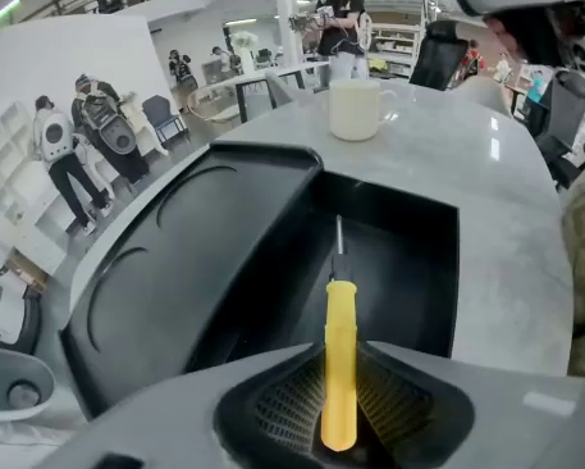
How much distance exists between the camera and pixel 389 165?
260mm

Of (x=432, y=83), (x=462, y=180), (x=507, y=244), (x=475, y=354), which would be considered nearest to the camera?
(x=475, y=354)

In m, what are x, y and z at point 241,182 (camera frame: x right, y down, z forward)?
(-0.047, -0.047, 0.179)

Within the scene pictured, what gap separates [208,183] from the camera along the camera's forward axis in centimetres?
19.1

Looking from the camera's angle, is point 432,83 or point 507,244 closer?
point 507,244

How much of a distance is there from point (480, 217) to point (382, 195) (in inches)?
6.05

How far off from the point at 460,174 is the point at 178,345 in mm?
380

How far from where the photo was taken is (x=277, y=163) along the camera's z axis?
0.599 feet

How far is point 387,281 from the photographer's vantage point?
0.154 metres

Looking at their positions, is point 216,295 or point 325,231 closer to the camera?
point 216,295

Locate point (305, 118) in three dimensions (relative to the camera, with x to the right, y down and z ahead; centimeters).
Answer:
(2.0, -27.8, 43.4)

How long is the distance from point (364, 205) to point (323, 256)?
6.3 centimetres

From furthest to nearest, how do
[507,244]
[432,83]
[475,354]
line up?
[432,83]
[507,244]
[475,354]

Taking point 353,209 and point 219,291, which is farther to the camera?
point 353,209

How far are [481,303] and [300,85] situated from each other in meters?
1.774

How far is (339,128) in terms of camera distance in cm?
31.2

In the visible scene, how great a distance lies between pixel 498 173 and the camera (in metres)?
0.208

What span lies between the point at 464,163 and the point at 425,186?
0.394 ft

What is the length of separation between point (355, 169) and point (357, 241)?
13.7 centimetres

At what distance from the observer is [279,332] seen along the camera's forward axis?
151 mm

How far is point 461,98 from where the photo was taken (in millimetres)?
484

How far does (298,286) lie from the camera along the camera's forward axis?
17.1cm

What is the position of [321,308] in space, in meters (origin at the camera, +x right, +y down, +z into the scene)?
(0.023, 0.062, 0.155)
